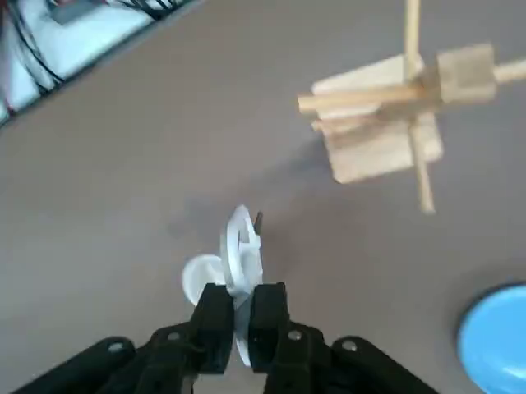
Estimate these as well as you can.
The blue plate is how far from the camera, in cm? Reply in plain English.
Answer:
I'd say 49.1cm.
